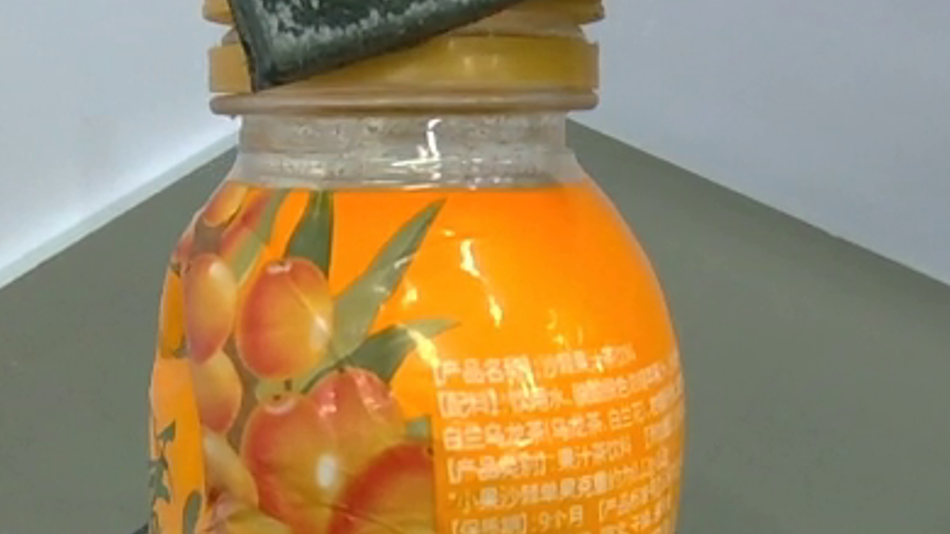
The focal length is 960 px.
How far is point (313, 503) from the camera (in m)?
0.083
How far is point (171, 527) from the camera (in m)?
0.096
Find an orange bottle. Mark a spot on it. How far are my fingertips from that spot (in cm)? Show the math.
Where the fingertips would meet: pixel (405, 531), depth: about 14.9 cm
Orange bottle: pixel (417, 413), depth: about 8.1 cm
Ahead = object depth - fingertip depth = 8.1 - 14.9 = -6.8 cm
Right of the fingertips: about 0.1 cm
Down from the fingertips: about -1.9 cm
Total distance = sqrt(ahead^2 + right^2 + down^2) = sqrt((-6.8)^2 + 0.1^2 + (-1.9)^2) = 7.1 cm
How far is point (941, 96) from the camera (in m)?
0.642
